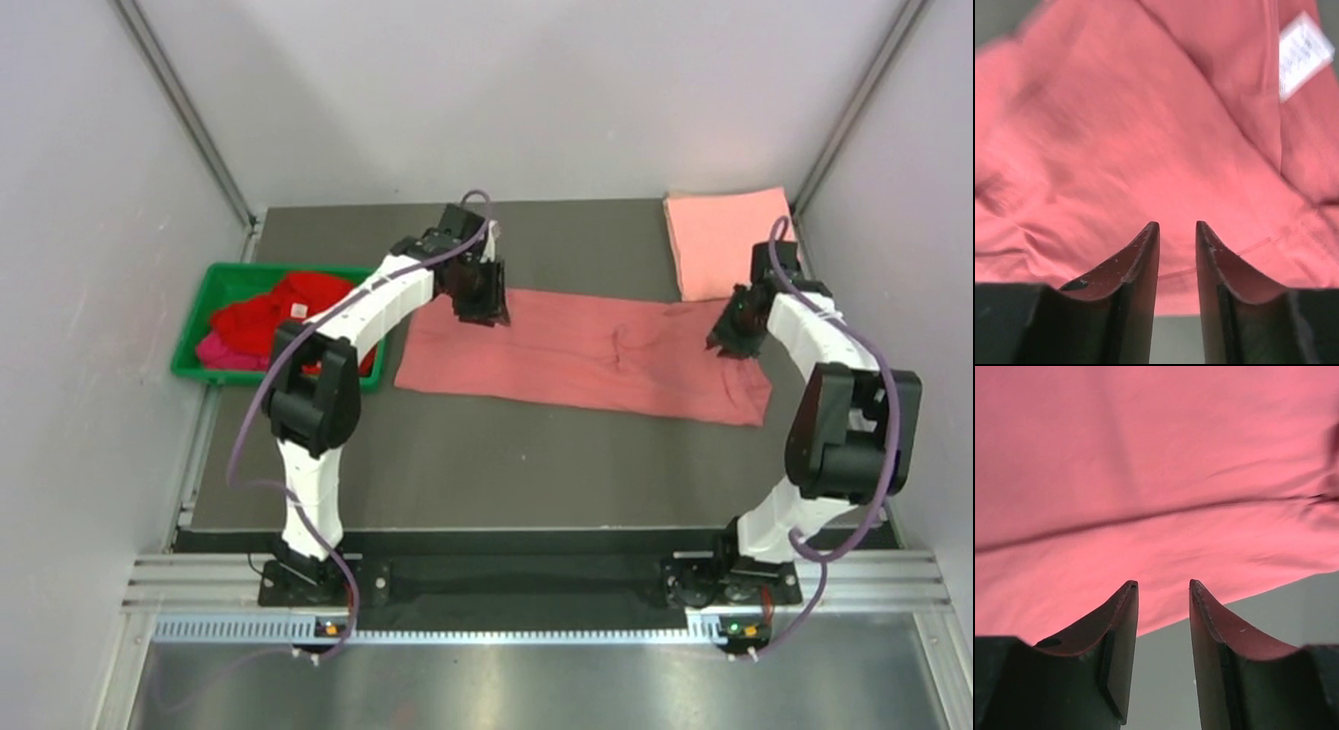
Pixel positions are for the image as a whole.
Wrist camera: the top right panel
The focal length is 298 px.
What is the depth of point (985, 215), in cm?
25.7
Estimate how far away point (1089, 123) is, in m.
0.196
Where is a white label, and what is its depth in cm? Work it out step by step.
Pixel: (1304, 54)
Edge pixels: (1279, 40), (1310, 77)
Size in pixels = √((1310 − 1279)² + (77 − 40)²) = 48 px
Actual size ≈ 2.6 cm
Distance = focal length × actual size ÷ size in pixels = 298 × 2.6 ÷ 48 = 16.1 cm
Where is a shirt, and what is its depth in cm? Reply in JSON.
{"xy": [1131, 136], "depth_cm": 19.3}
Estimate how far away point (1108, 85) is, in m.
0.181
